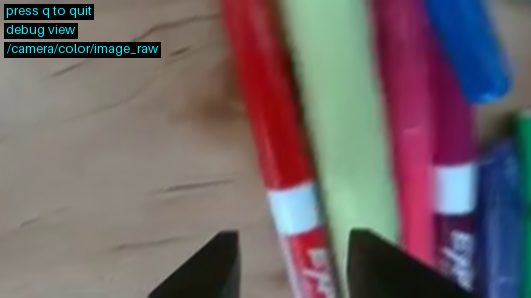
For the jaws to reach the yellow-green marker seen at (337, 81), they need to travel 0.8 centimetres to the right, 3.2 centimetres up and 1.7 centimetres forward.
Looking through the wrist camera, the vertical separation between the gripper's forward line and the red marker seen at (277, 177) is 1.0 centimetres up.
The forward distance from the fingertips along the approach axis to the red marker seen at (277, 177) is 1.5 centimetres.
